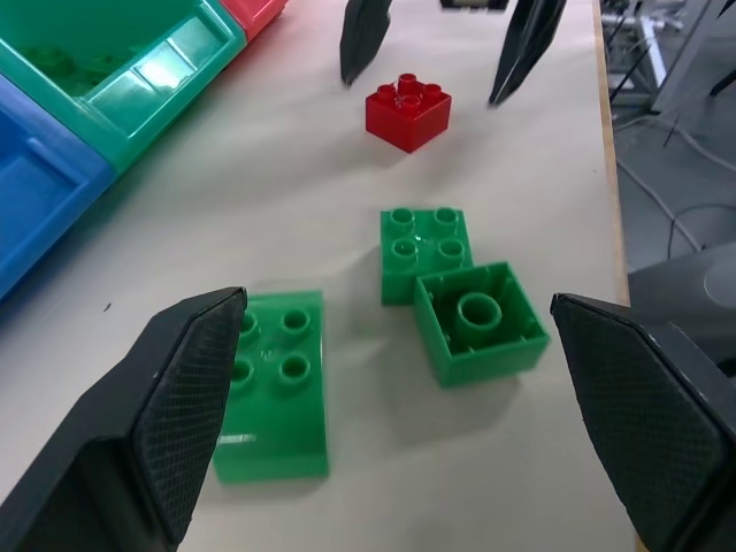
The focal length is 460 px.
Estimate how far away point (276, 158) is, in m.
0.221
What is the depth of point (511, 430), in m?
0.129
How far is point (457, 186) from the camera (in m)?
0.201
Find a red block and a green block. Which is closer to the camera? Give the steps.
Red block: at (407, 114), depth ≈ 21.2 cm
Green block: at (271, 436), depth ≈ 11.6 cm
Depths: 11.6 < 21.2
Closer to the camera: green block
